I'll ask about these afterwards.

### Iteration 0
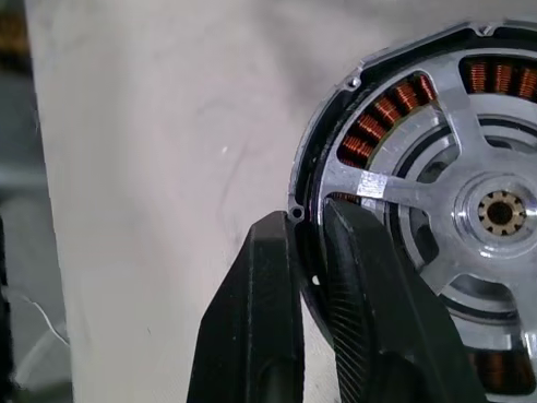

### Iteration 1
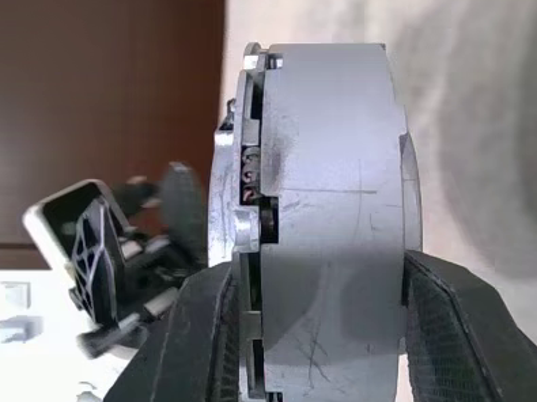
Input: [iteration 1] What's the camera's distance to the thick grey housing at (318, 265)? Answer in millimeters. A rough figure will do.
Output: 96
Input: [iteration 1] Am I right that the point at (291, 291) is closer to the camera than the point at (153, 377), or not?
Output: No.
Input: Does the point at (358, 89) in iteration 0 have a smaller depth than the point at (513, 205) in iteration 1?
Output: Yes.
